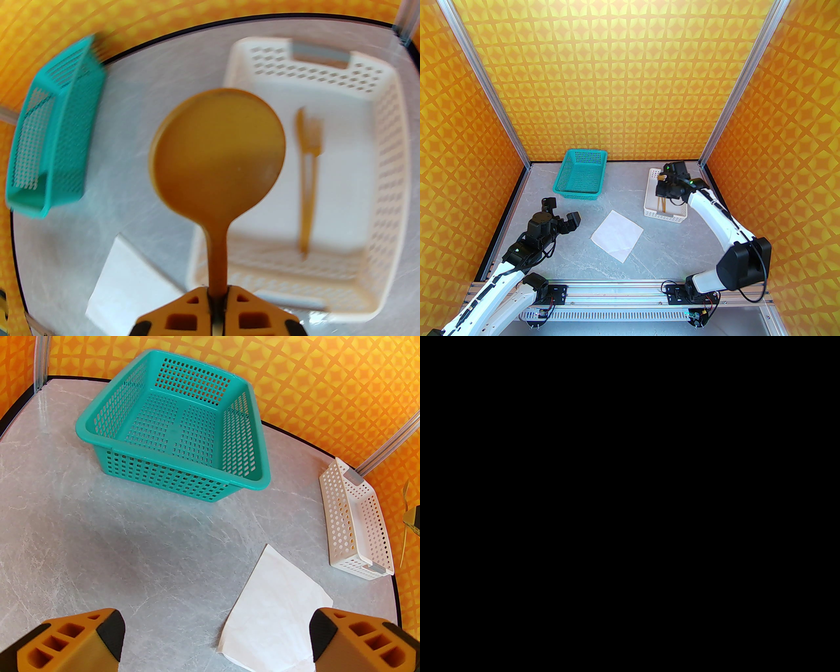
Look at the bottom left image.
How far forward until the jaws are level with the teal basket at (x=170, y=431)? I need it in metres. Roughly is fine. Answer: 0.37 meters
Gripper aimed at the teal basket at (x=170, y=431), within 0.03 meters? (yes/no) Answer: no
